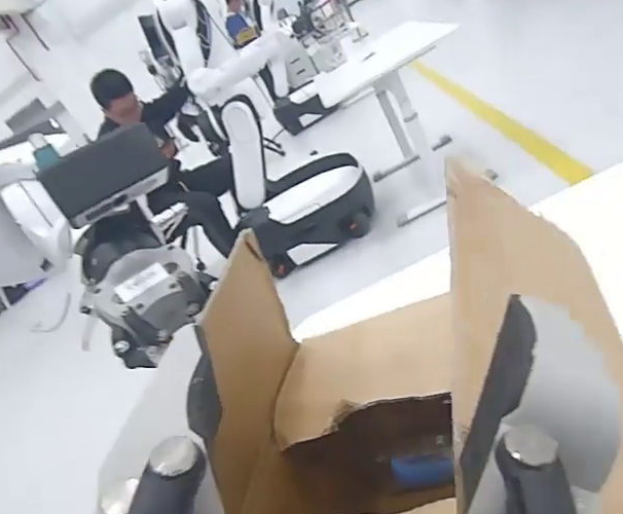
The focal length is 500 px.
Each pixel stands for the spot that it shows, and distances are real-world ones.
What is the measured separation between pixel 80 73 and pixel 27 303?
325.9 cm

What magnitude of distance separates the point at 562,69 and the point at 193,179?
2.07m

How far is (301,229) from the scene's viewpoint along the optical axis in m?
2.21

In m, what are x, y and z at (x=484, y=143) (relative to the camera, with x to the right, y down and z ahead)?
(0.851, -0.560, 2.498)

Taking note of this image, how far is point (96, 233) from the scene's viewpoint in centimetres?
37.9

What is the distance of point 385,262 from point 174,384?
198.1cm

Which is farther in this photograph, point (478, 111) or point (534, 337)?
point (478, 111)

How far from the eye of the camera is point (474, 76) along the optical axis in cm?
334.8

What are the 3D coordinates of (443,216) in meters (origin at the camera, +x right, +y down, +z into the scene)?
(0.556, -0.168, 2.138)

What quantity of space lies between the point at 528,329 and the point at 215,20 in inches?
90.40

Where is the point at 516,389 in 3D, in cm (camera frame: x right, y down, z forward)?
(3.6, 2.4, 8.4)

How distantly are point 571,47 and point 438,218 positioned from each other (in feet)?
5.34

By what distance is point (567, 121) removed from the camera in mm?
2230

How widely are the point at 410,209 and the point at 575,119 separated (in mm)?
843

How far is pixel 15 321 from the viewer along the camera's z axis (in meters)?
4.22

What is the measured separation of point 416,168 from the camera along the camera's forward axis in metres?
2.64

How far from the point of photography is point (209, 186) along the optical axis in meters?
2.46

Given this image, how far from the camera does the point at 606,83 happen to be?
2335 millimetres

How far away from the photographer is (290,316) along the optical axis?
6.912ft
